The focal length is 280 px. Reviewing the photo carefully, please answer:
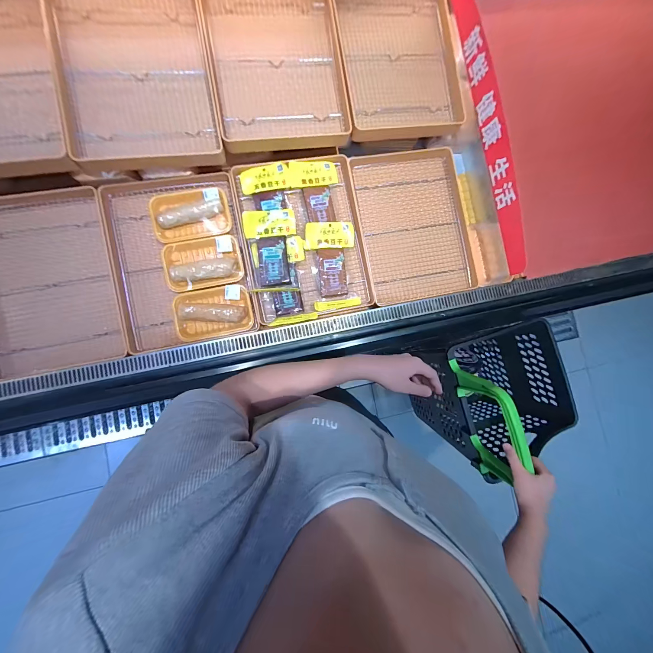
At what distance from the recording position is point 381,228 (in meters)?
0.766

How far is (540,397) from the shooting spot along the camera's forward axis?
103.7 centimetres

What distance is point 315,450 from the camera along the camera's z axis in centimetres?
23.4

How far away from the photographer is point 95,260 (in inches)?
26.58

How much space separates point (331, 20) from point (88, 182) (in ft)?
2.221

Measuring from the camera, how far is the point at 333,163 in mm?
727

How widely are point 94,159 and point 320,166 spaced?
0.495m

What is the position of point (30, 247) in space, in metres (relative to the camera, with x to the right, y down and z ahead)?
(-0.679, -0.180, 0.640)

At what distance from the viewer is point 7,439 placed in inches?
42.99

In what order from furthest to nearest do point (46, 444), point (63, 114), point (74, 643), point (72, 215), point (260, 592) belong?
1. point (46, 444)
2. point (72, 215)
3. point (63, 114)
4. point (260, 592)
5. point (74, 643)

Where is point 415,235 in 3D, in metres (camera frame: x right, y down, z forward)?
(0.246, -0.254, 0.775)

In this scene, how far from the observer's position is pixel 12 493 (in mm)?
1198

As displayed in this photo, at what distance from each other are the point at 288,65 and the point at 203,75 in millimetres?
200

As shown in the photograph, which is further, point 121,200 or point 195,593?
point 121,200

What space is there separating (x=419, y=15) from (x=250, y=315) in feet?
2.883

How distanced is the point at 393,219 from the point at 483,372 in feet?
2.910

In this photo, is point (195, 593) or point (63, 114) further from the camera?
point (63, 114)

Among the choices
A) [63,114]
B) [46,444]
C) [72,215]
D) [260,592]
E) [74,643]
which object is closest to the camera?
[74,643]

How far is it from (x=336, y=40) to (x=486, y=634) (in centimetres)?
99.6

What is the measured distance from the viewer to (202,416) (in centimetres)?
23.9

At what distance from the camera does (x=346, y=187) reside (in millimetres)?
736

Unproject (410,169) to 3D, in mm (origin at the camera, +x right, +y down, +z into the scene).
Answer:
(236, -443, 784)

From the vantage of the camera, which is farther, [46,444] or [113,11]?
[46,444]
